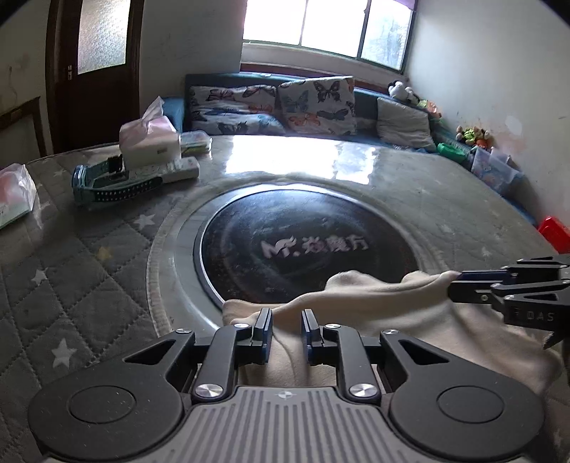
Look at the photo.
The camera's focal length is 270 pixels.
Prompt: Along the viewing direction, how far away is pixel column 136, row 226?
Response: 24.3 cm

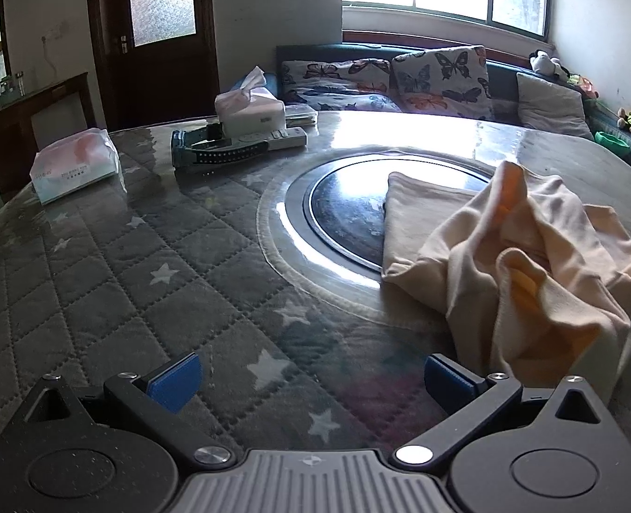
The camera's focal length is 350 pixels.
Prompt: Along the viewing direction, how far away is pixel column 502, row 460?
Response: 5.3 cm

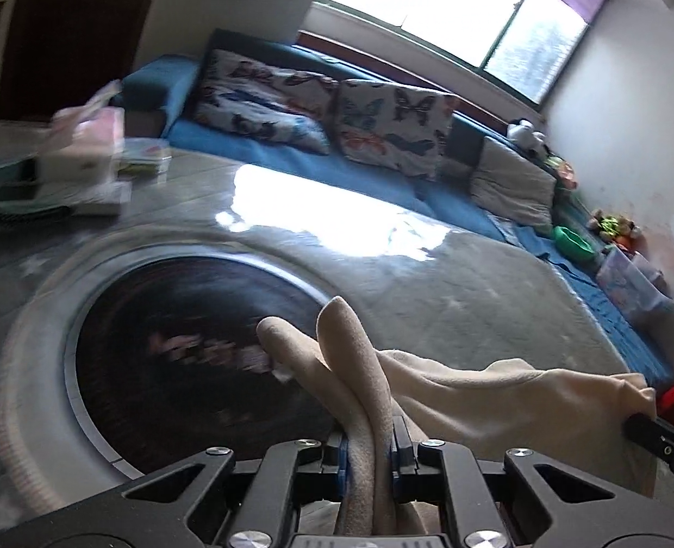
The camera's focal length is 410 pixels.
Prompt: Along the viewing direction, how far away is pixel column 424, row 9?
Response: 237.1 cm

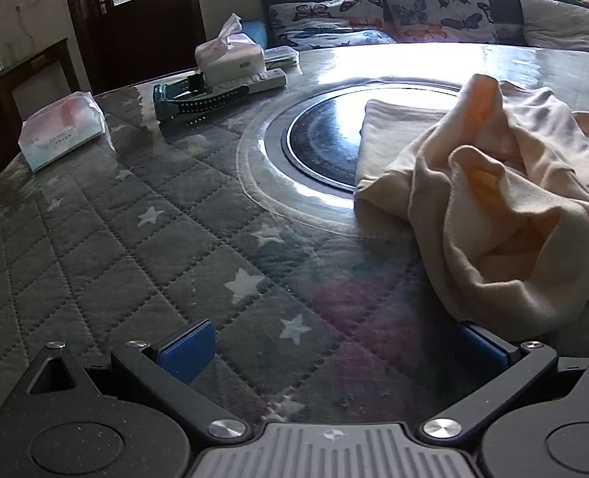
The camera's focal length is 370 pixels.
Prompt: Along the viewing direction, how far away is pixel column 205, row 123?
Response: 40.7 cm

